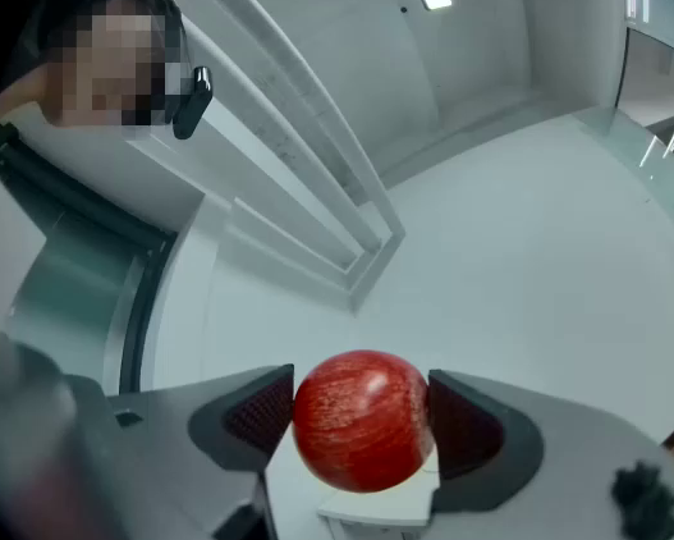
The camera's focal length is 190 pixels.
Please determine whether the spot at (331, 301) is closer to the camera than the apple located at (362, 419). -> no
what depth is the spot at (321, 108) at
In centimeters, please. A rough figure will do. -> Maybe 64 centimeters.
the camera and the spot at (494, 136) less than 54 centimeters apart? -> no
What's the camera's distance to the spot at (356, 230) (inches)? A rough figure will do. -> Approximately 46 inches.
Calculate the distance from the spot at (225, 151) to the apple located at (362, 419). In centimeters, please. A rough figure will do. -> Close to 95 centimeters.
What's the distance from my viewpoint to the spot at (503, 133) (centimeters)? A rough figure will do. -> Around 113 centimeters.
